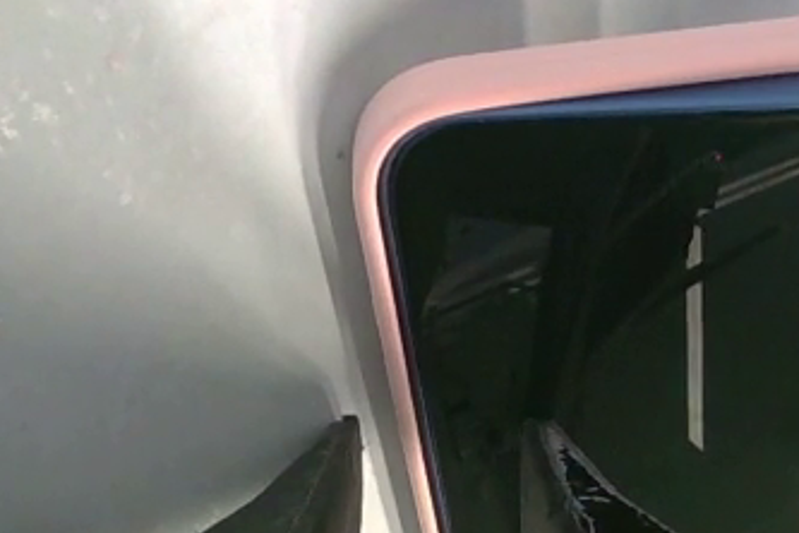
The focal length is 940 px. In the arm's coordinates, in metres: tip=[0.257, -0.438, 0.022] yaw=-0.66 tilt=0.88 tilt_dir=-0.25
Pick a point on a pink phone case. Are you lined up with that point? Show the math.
Pink phone case: at (502, 80)
Spot straight below the gripper: (433, 440)
Gap right in the image: about 0.005 m
Gap up in the image: about 0.058 m
Image right, in the arm's axes = (cos(yaw), sin(yaw)) = (cos(-0.66), sin(-0.66)) = (0.790, -0.613)
Image up, in the arm's axes = (-sin(yaw), cos(yaw)) = (0.613, 0.790)
Move = gap right * image right + gap up * image up = 0.005 * (0.790, -0.613) + 0.058 * (0.613, 0.790) = (0.040, 0.043) m
Goal = tip + move = (0.257, -0.438) + (0.040, 0.043) = (0.297, -0.395) m
Distance to move = sqrt(0.040^2 + 0.043^2) = 0.059 m
Lined up (within 0.02 m)? 0.059 >= 0.02, so no
